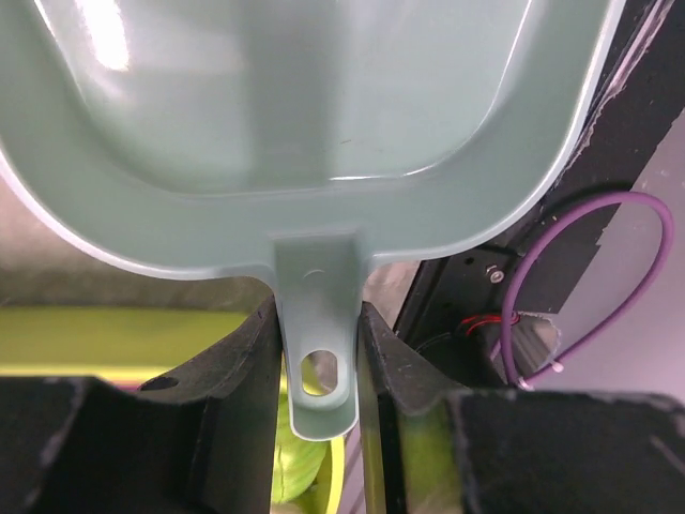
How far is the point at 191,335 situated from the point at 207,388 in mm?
189

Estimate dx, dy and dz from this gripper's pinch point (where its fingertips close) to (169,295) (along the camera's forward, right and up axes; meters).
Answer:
(0.134, -0.110, -0.006)

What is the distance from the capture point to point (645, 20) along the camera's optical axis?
0.222m

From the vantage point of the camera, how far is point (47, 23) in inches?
4.31

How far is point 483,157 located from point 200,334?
19.2 cm

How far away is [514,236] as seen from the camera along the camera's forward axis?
0.290m

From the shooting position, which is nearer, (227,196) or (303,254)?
(303,254)

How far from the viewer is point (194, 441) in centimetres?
5.5

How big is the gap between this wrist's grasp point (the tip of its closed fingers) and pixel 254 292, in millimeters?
153

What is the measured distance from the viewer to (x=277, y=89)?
12.8 centimetres

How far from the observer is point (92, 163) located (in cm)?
12.3

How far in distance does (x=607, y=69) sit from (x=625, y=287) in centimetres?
18.0

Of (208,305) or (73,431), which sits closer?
(73,431)

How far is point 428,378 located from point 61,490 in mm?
63

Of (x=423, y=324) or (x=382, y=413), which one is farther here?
(x=423, y=324)

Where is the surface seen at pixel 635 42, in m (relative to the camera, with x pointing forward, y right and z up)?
(0.228, 0.162, 0.119)

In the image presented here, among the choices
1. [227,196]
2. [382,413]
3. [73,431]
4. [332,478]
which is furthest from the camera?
[332,478]

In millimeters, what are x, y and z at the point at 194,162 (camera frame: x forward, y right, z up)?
(134, -47, 31)

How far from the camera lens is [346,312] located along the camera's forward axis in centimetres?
13.0

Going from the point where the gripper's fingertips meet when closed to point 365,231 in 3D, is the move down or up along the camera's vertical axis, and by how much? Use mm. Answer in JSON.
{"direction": "up", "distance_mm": 26}

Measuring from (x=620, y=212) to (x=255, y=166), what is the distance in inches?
10.63

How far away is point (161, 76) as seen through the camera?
0.120m

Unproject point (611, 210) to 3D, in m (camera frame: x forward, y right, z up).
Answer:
(0.286, 0.187, 0.034)

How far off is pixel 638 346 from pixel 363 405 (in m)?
0.380

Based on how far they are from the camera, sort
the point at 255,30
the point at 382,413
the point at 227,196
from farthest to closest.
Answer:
the point at 227,196
the point at 255,30
the point at 382,413

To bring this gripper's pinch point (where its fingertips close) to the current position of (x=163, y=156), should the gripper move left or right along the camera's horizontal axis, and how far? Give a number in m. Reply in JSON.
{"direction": "left", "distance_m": 0.050}

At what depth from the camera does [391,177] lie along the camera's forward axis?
0.146 meters
